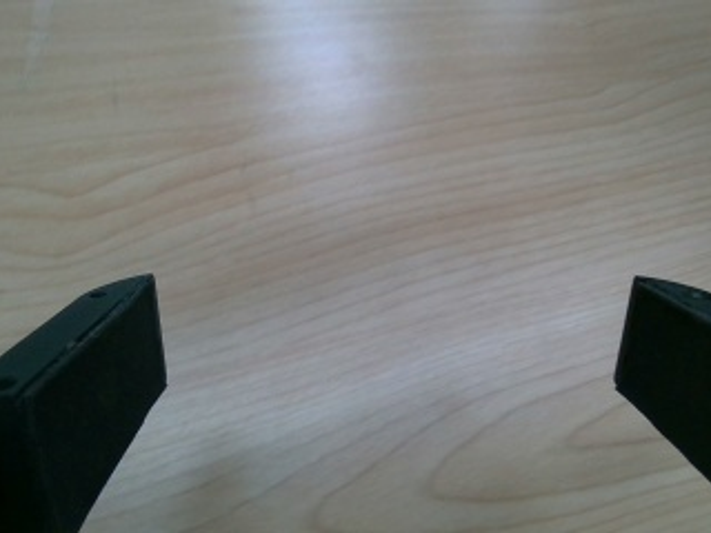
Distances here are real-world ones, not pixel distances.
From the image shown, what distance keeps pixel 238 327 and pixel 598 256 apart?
119 mm

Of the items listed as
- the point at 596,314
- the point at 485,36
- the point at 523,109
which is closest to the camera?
the point at 596,314

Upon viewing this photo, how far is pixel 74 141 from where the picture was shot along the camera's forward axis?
0.575 ft

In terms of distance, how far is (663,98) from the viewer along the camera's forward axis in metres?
0.213

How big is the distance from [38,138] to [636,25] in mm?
281

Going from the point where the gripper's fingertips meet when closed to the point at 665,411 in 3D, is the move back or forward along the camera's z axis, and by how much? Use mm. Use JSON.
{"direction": "back", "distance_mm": 34}

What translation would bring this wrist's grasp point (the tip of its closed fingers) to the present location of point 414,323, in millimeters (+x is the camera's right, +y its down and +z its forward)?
(10, 9, 29)

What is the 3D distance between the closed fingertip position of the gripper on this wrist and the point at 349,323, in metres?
0.031

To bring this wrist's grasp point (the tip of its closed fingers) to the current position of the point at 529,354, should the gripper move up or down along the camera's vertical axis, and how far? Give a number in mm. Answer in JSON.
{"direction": "down", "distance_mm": 18}

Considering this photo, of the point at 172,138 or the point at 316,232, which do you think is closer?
the point at 316,232

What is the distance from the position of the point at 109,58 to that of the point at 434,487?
0.687ft

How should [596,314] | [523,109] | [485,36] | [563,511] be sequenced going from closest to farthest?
[563,511] → [596,314] → [523,109] → [485,36]

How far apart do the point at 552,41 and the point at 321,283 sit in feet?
0.582

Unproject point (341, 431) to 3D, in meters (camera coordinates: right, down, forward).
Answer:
(-0.004, 0.043, 0.124)

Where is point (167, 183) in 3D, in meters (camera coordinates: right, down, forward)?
(-0.065, -0.029, 0.167)

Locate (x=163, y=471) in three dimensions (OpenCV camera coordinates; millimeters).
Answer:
(-47, 50, 116)

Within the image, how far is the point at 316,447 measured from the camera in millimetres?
122

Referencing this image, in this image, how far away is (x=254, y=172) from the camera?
0.172m

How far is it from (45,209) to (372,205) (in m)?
0.108

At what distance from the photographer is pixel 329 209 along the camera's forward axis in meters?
0.164

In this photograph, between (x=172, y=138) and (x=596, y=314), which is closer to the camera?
(x=596, y=314)

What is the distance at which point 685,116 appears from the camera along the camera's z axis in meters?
0.207

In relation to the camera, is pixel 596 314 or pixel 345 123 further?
pixel 345 123

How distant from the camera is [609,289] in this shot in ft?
0.505

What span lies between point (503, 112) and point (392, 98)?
4.6cm

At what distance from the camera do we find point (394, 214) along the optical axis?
16.6 cm

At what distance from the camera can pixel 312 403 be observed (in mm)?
128
